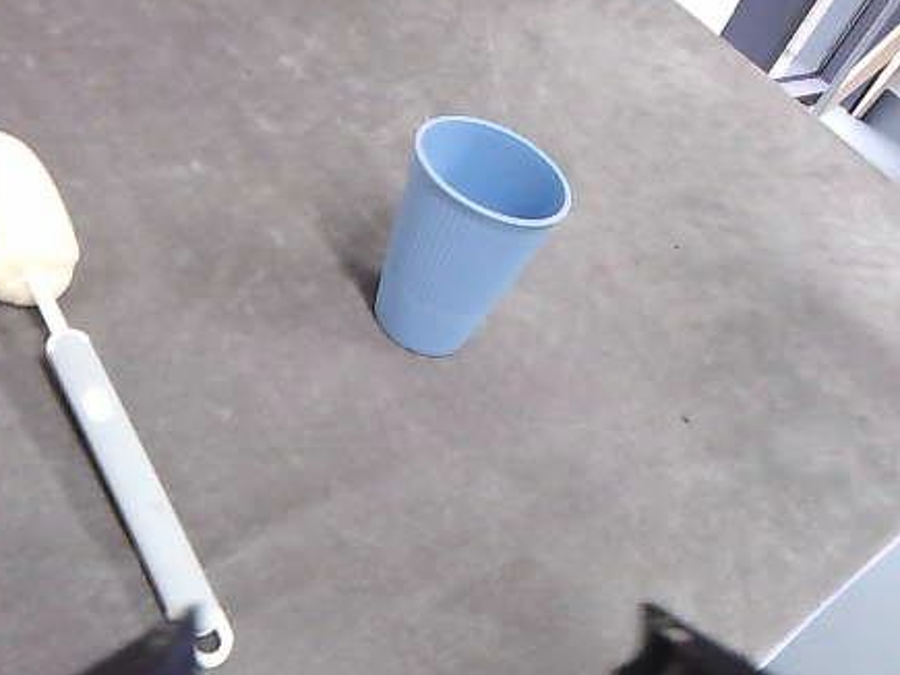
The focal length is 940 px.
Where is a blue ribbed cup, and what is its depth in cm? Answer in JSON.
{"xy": [478, 218], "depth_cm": 43.2}
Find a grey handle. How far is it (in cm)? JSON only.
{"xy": [166, 551], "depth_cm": 37.3}
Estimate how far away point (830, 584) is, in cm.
52.0
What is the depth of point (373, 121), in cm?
66.4
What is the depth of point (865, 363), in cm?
68.6
